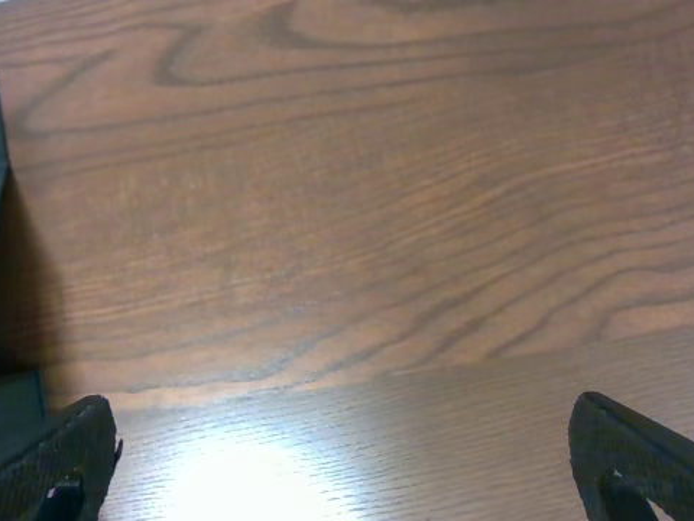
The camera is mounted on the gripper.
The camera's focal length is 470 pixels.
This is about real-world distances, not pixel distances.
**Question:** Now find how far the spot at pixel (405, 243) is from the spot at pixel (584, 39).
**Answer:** 18.9 cm

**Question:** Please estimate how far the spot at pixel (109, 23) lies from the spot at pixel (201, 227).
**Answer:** 18.3 cm

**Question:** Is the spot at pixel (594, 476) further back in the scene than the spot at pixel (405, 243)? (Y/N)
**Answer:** N

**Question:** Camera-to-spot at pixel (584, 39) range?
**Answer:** 32.8 cm

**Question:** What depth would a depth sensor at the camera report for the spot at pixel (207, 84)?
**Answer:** 35.7 cm

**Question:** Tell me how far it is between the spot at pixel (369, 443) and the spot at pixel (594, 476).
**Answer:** 27.0 cm

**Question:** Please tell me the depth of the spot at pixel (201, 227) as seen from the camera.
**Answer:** 35.4 cm

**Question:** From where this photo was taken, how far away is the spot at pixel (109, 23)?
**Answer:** 36.6 cm

